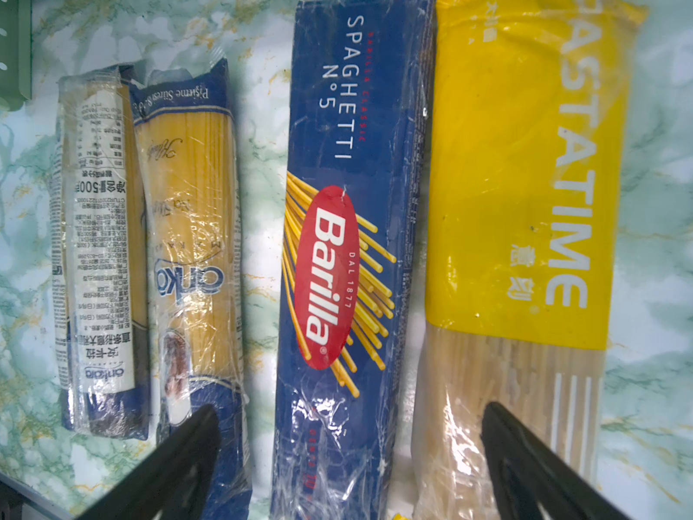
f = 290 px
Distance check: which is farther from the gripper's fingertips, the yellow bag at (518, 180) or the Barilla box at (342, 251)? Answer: the yellow bag
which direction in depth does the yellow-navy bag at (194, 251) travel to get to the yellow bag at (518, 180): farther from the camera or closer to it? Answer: closer
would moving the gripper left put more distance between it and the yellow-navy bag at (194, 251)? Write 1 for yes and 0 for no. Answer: 0
